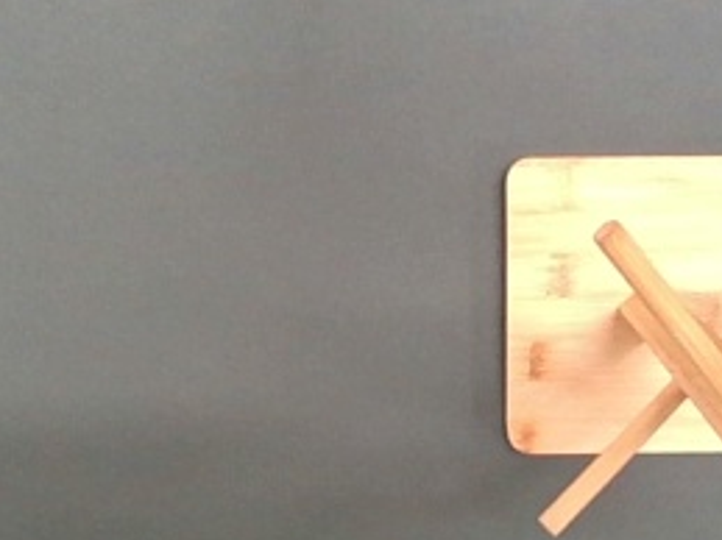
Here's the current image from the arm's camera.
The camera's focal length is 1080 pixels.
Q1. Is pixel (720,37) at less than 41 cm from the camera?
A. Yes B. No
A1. B

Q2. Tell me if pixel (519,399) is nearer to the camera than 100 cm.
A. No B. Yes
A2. B

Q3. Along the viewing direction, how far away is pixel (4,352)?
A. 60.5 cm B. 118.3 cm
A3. A

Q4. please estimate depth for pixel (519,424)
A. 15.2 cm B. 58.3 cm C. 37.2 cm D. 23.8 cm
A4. B

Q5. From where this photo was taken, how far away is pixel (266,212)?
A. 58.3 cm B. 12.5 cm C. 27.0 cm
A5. A

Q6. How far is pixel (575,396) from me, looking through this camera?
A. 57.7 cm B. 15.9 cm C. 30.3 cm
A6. A

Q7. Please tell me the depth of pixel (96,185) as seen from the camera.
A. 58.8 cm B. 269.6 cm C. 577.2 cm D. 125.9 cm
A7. A

